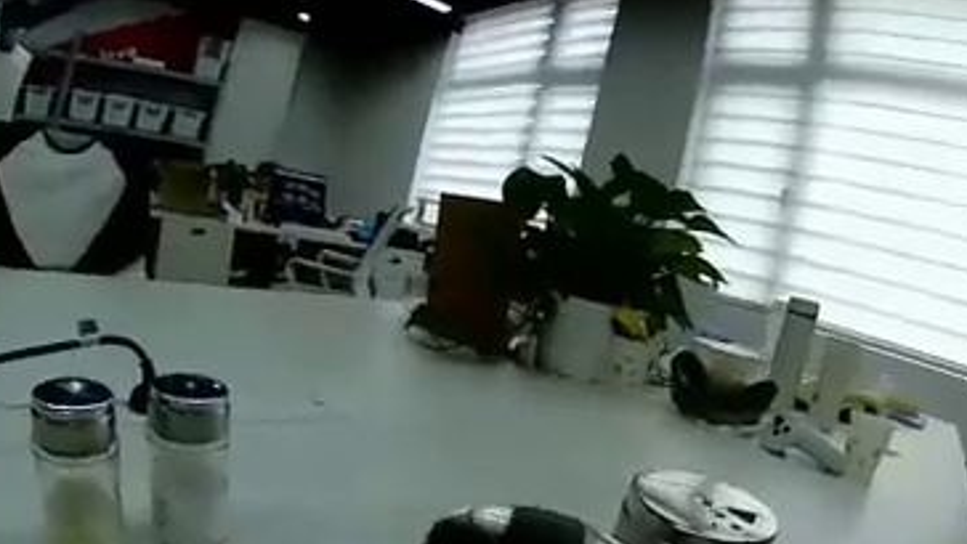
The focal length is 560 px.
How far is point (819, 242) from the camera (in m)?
2.114
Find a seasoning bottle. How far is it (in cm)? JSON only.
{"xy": [187, 402], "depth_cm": 22.3}
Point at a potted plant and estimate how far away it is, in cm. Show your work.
Location: (612, 248)
Edge pixels: (520, 277), (701, 251)
Span in the image = sqrt((701 - 520)**2 + (277 - 251)**2) = 183 px
True span ~ 28.5 cm
Distance from the camera = focal length * true span / span in the image = 560 * 28.5 / 183 = 87.2 cm
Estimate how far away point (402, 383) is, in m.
0.645
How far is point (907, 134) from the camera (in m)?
1.834
